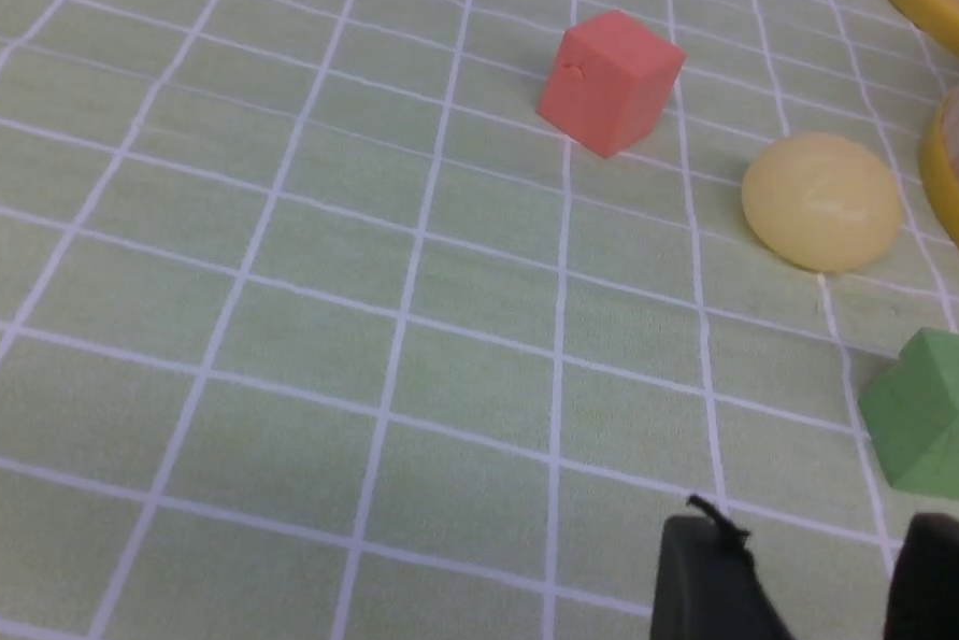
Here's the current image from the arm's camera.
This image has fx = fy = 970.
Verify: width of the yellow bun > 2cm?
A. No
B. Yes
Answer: B
